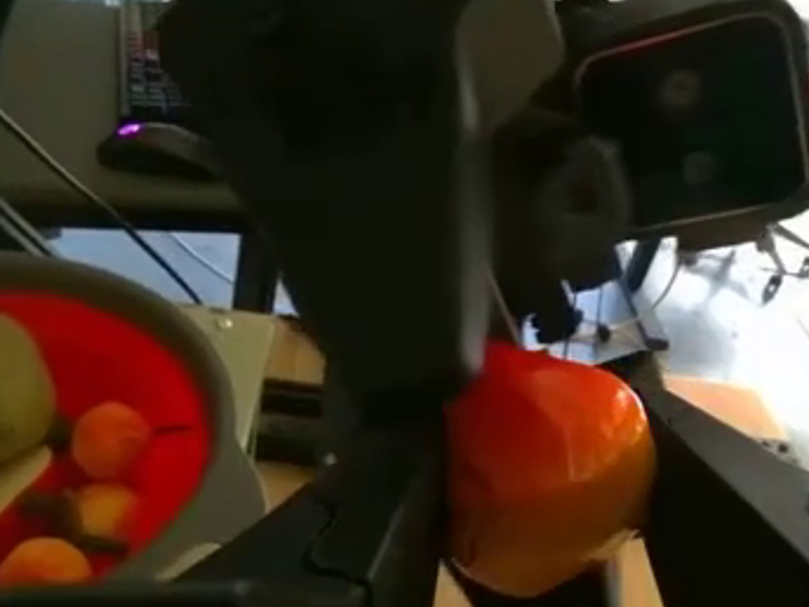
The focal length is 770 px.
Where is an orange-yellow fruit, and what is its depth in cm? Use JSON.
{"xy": [45, 563], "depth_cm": 24.3}
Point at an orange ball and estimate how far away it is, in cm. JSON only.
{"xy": [114, 434], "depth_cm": 30.1}
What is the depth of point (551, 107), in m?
0.170
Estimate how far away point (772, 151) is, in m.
0.168
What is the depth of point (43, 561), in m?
0.244
